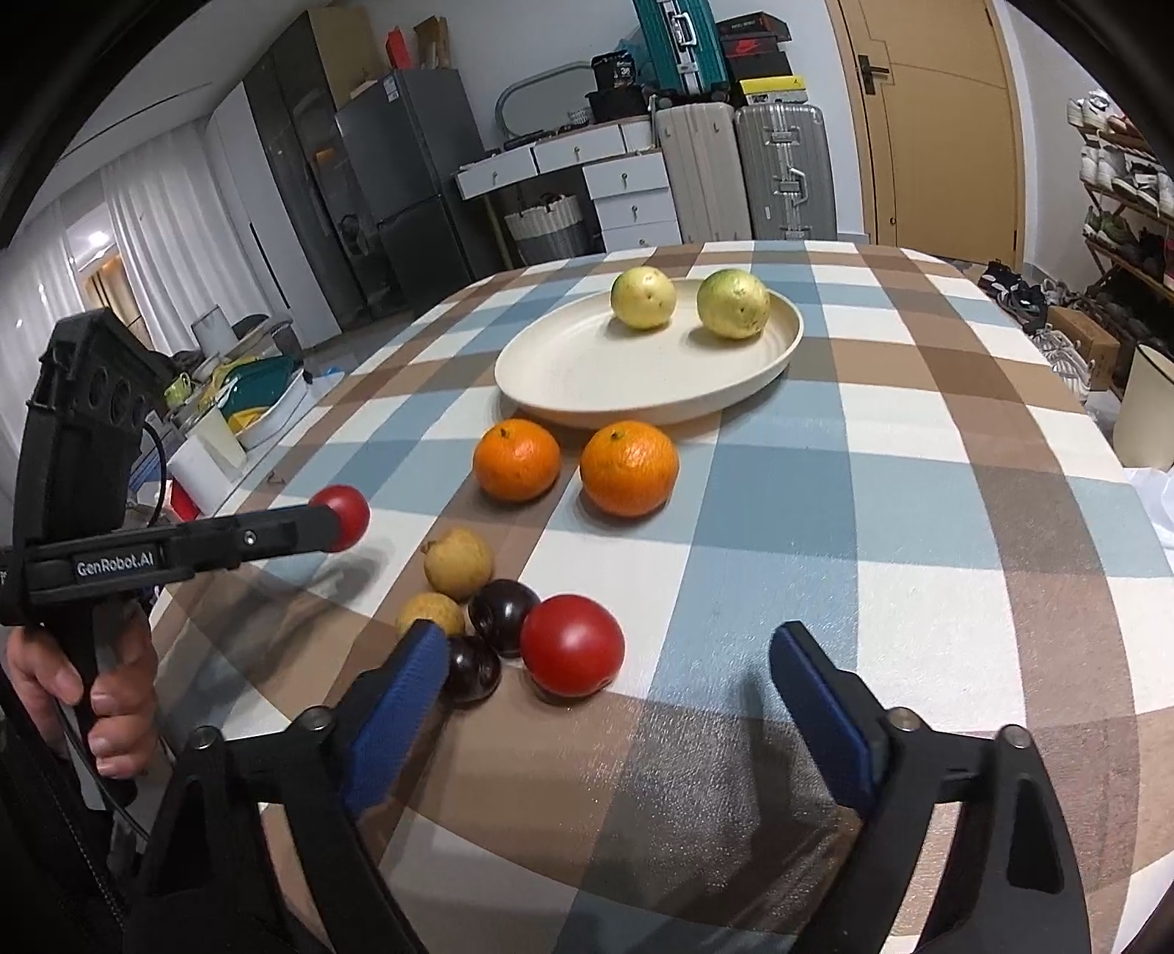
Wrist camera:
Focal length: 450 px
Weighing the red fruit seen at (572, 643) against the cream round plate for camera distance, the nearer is the red fruit.
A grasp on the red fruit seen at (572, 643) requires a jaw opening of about 0.03 metres.
